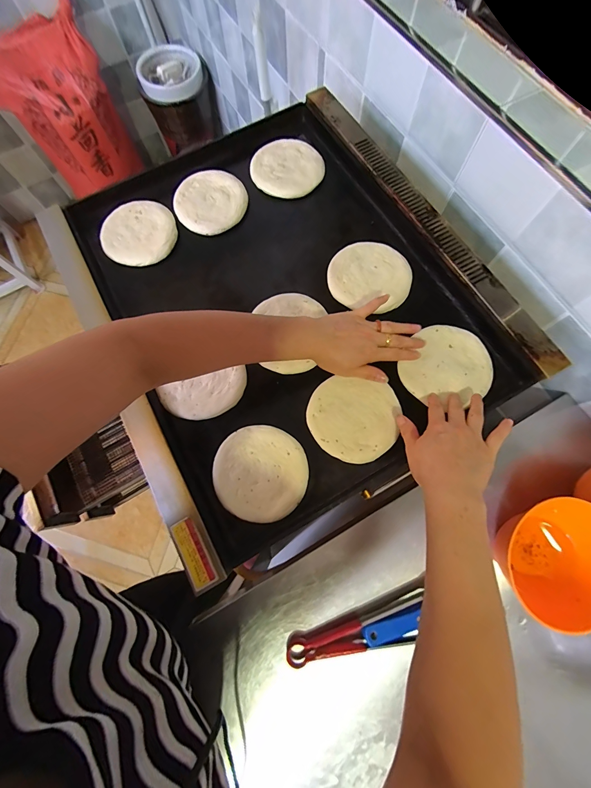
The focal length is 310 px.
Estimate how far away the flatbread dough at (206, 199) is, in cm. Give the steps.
Edge pixels: (172, 203), (248, 203)
Physical size ≈ 13.5 cm
Apparent size = 248 - 172 = 76 px
Depth = focal length * physical size / apparent size = 310 * 13.5 / 76 = 55.1 cm
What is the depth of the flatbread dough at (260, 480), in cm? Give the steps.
Edge pixels: (260, 425), (260, 524)
Physical size ≈ 13.4 cm
Apparent size = 524 - 425 = 99 px
Depth = focal length * physical size / apparent size = 310 * 13.4 / 99 = 42.0 cm
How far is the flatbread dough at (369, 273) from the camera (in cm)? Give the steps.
Edge pixels: (326, 277), (413, 277)
Physical size ≈ 13.8 cm
Apparent size = 413 - 326 = 87 px
Depth = focal length * physical size / apparent size = 310 * 13.8 / 87 = 49.2 cm
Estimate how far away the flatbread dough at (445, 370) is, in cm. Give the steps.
Edge pixels: (397, 367), (493, 367)
Physical size ≈ 14.1 cm
Apparent size = 493 - 397 = 96 px
Depth = focal length * physical size / apparent size = 310 * 14.1 / 96 = 45.5 cm
